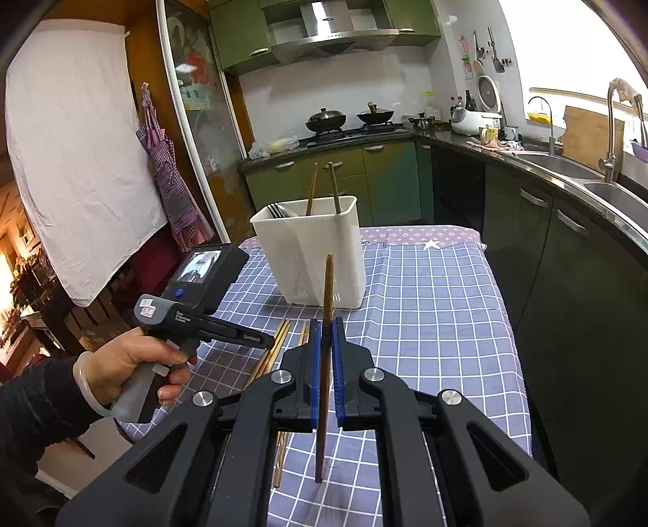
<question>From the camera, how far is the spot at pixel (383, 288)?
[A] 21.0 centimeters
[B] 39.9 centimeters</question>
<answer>B</answer>
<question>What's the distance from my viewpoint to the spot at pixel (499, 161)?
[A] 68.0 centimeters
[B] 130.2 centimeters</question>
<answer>A</answer>
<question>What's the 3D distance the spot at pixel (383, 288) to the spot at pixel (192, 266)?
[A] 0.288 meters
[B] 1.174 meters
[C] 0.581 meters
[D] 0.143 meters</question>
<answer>A</answer>
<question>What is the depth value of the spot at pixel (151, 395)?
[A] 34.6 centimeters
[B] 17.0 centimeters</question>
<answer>B</answer>
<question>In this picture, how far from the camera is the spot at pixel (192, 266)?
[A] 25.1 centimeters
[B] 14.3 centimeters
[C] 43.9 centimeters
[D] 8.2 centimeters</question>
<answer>A</answer>
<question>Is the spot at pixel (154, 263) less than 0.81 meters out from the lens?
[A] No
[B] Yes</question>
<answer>A</answer>
